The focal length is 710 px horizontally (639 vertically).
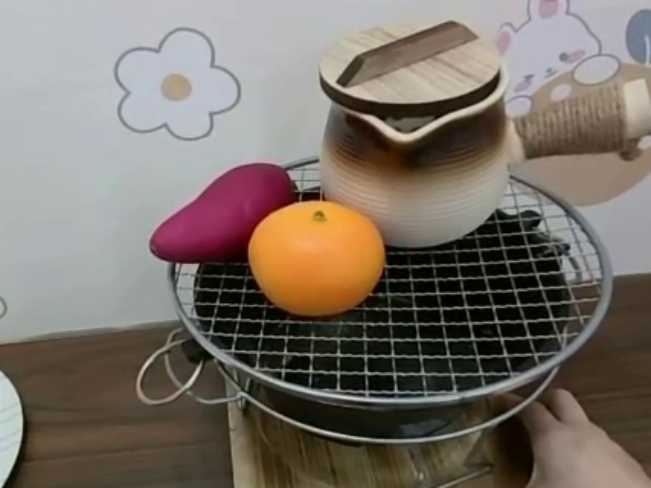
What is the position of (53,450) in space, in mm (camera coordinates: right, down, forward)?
(-214, 180, 524)

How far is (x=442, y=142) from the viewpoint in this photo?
0.414m

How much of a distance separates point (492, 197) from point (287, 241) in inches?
5.25

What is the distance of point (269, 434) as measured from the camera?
50.7 cm

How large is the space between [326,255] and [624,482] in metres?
0.218

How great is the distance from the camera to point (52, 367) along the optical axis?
59.3cm

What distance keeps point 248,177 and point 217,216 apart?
0.130ft

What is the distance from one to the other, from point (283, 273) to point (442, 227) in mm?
107

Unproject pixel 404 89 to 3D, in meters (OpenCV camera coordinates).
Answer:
(0.039, -0.088, 0.389)

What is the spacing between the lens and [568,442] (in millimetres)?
440

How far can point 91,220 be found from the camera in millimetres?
605

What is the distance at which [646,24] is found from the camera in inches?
20.66

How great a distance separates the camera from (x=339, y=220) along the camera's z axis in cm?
39.3

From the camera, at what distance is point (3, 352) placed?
610mm

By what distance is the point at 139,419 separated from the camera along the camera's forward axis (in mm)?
550

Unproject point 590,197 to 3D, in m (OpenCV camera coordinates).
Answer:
(0.211, -0.040, 0.610)
